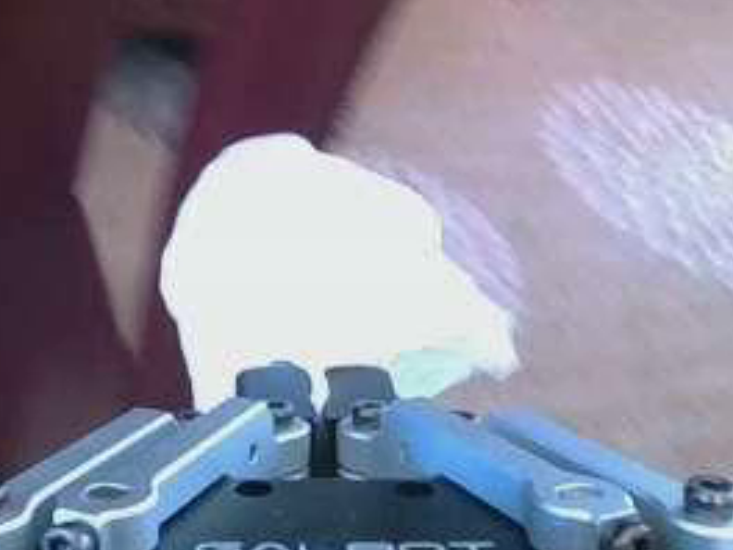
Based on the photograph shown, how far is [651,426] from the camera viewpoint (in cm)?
111.4

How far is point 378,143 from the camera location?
1328mm

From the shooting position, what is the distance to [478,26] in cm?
164.7

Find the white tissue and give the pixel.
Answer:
[323, 262]

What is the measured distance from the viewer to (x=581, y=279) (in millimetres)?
1257

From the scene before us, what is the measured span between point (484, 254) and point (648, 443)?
10.53 inches

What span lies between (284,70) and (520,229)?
87.3cm

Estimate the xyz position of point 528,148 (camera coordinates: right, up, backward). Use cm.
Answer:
(20.8, 16.7, -142.8)

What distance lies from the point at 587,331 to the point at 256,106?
801 mm

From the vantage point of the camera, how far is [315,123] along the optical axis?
18.56 inches

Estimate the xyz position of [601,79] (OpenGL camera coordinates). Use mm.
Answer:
(349, 296, -1644)

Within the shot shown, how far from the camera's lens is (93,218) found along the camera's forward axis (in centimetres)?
107.0

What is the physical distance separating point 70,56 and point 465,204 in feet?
1.90

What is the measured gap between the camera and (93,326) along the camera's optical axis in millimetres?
884

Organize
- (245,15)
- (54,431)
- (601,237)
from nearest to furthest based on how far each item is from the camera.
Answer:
(245,15)
(54,431)
(601,237)

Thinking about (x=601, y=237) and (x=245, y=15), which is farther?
(x=601, y=237)

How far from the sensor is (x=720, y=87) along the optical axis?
68.87 inches
